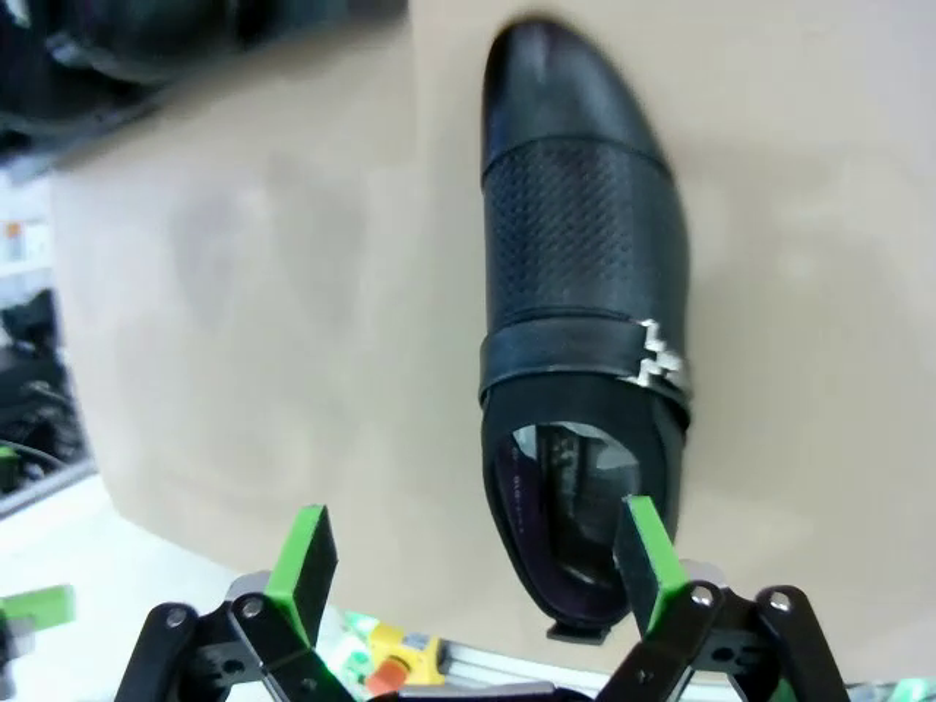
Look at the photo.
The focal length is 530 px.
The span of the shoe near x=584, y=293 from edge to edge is 0.081 m.
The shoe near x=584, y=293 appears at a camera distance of 0.188 m.
